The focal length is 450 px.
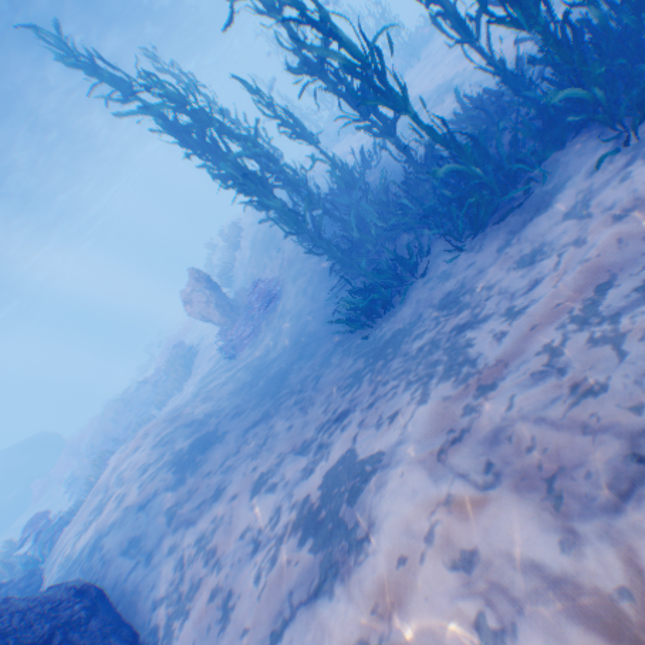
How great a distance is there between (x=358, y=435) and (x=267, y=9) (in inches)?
282

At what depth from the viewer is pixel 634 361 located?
10.4ft

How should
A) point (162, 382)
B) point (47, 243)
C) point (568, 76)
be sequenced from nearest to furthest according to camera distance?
point (568, 76) → point (162, 382) → point (47, 243)

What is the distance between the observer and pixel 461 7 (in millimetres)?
22846

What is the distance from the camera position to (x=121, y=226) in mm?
76123

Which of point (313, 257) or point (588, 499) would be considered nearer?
point (588, 499)

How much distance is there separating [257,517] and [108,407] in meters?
22.2

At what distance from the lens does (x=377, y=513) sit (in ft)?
12.9

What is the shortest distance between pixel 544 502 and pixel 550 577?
17.7 inches

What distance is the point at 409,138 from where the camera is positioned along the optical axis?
13.7 meters

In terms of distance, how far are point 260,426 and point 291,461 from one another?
198 centimetres

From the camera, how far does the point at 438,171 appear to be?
7025 millimetres

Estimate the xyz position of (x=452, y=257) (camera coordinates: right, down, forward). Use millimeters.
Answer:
(2219, -1102, 7403)

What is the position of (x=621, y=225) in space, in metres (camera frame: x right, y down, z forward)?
(3.37, -1.09, 4.69)

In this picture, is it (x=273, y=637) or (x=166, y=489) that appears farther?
(x=166, y=489)

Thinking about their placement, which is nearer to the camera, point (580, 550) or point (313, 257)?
point (580, 550)

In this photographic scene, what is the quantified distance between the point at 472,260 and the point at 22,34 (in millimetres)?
20322

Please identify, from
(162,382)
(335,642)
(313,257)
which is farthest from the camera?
(162,382)

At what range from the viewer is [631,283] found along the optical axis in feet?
12.7

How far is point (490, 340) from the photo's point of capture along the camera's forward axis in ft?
15.9

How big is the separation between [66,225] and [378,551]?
48846 millimetres

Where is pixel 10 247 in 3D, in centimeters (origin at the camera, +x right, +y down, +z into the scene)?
(-2240, -562, 3569)

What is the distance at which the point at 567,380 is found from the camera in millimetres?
3493
